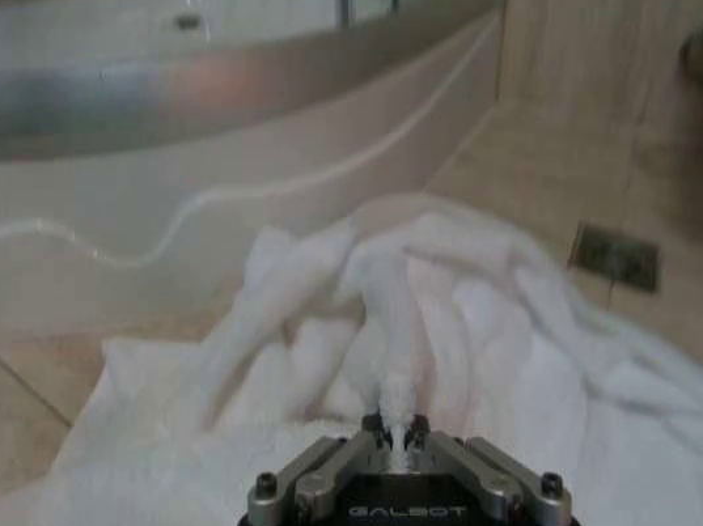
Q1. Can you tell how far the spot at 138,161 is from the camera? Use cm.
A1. about 42.4 centimetres

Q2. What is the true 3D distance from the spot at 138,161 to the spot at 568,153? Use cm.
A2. about 60.8 centimetres

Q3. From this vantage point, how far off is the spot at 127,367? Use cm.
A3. about 41.2 centimetres

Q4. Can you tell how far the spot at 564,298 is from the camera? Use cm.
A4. about 38.2 centimetres

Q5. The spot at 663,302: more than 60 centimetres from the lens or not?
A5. no

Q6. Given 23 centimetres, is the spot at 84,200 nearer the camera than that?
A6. no

